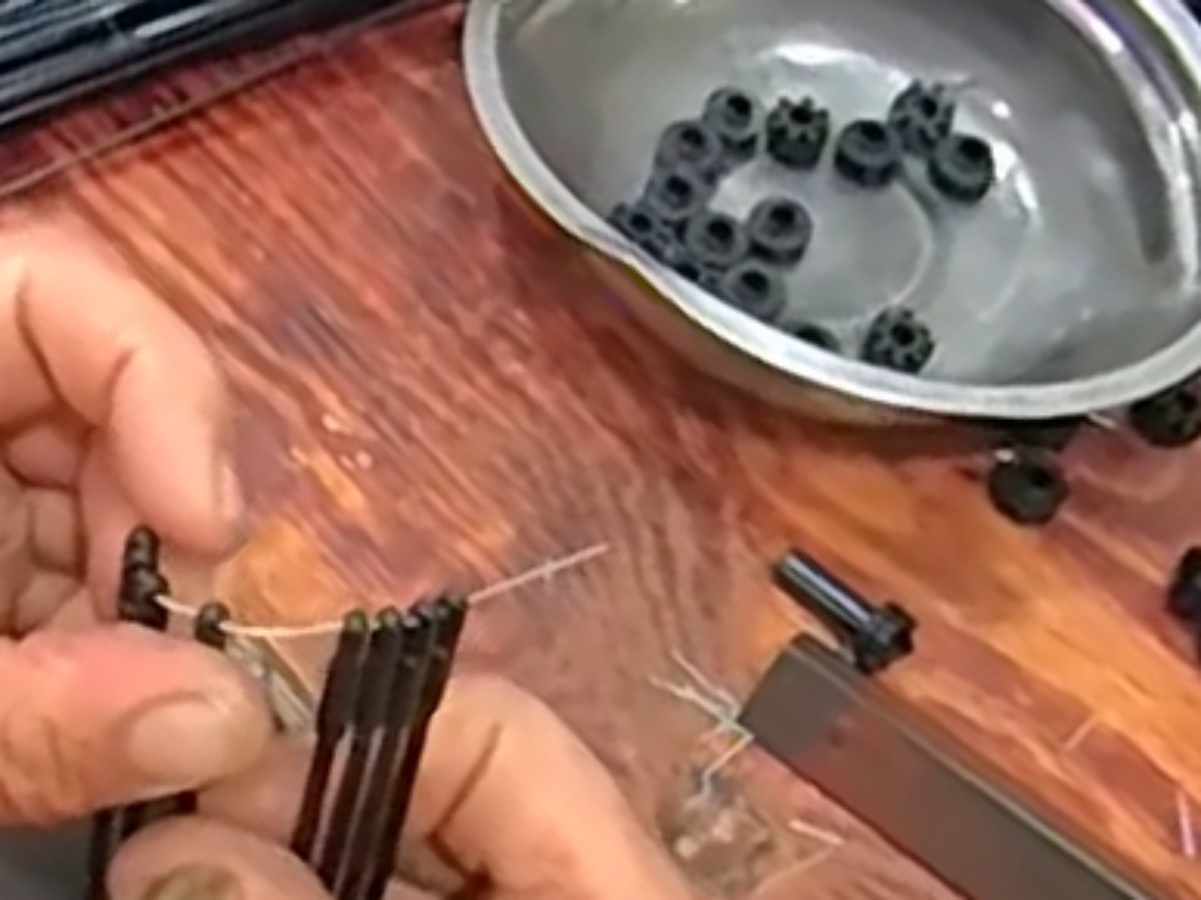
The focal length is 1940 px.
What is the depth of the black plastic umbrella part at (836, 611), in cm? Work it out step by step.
Opposite edges: (794, 550), (900, 660)
Real size ≈ 4.0 cm
Size in the image = √((900 - 794)² + (660 - 550)²) = 153 px
Depth = focal length × real size / size in the image = 1940 × 4.0 / 153 = 50.7 cm
